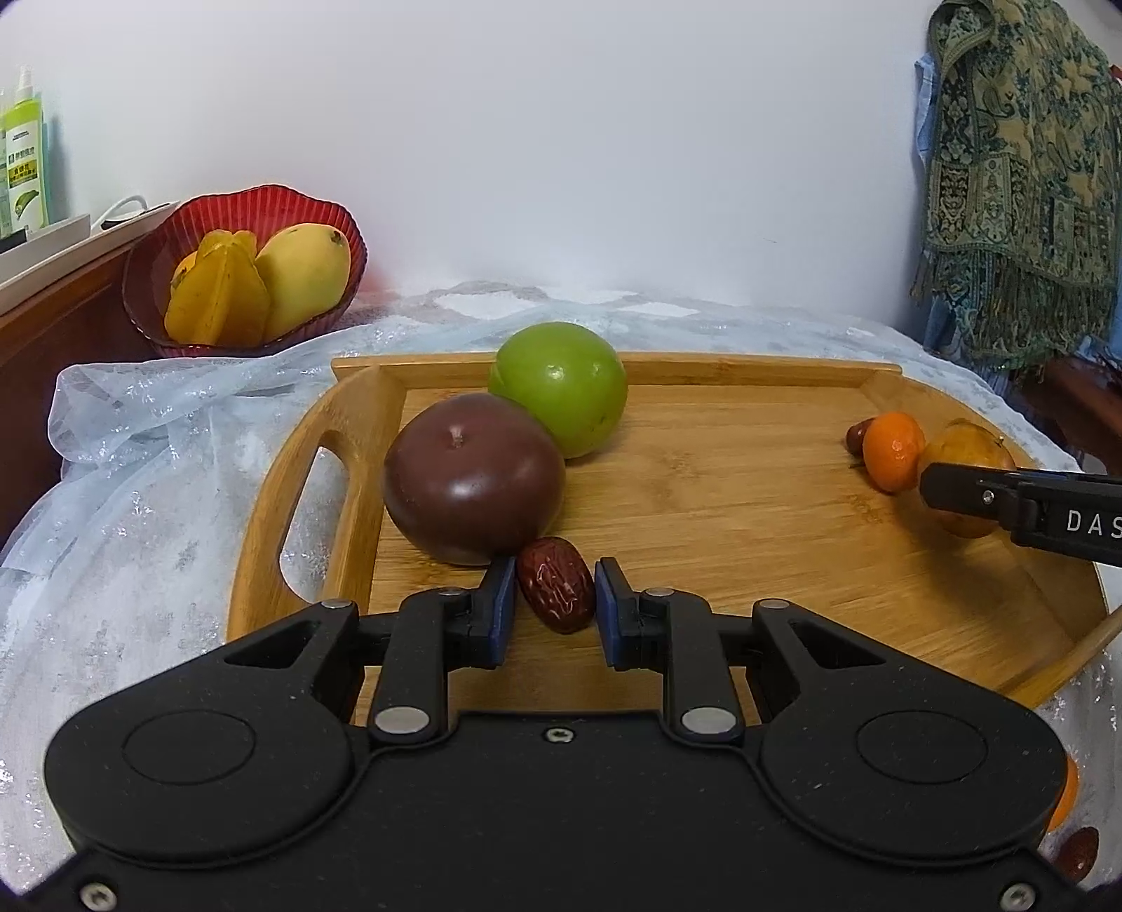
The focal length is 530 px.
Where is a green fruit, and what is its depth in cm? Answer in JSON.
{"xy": [559, 372], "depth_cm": 20.8}
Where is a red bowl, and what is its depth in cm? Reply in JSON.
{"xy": [263, 210], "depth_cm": 40.6}
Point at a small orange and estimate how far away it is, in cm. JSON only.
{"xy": [894, 445], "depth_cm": 21.6}
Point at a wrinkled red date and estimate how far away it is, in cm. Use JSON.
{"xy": [555, 581], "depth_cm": 15.2}
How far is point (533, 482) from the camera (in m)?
0.17
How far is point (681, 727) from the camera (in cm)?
5.9
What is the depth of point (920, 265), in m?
0.55
